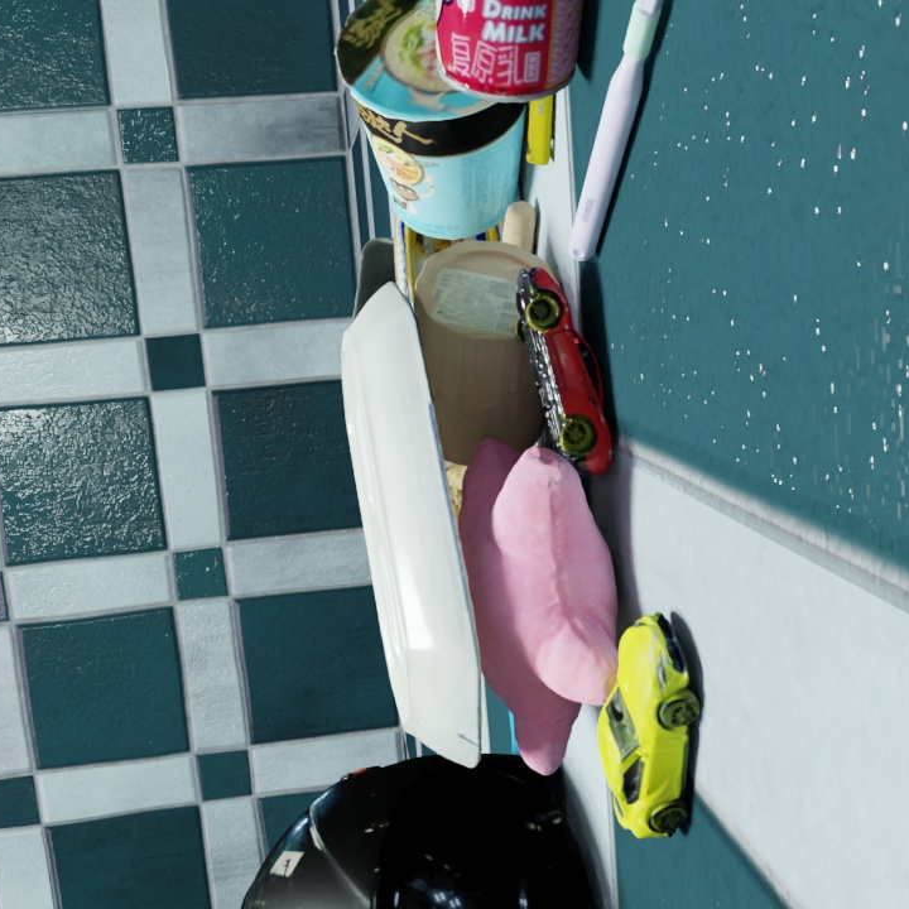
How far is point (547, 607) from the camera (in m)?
0.557
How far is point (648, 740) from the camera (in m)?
0.472
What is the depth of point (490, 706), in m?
0.764
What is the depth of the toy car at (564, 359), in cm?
56.3
